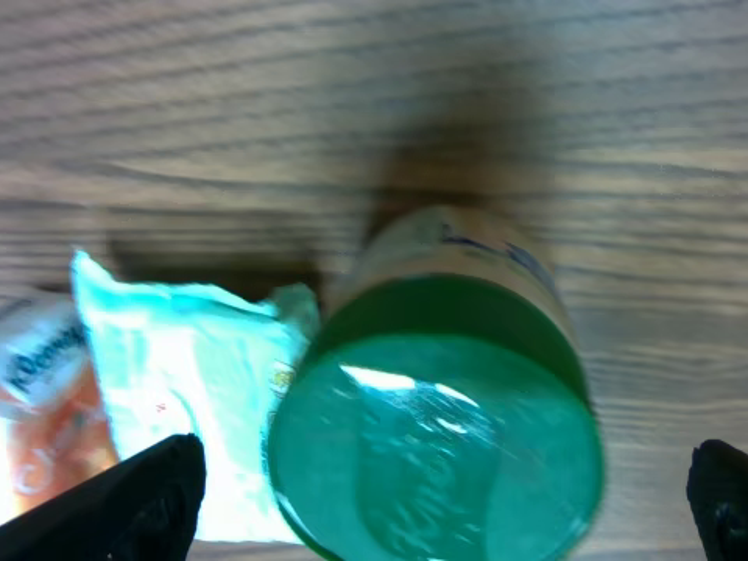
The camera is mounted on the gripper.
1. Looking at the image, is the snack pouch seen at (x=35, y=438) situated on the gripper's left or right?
Left
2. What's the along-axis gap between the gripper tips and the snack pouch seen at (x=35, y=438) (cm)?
4.8 cm
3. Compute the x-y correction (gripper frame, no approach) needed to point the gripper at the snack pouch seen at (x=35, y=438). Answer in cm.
12.9 cm left, 3.9 cm down
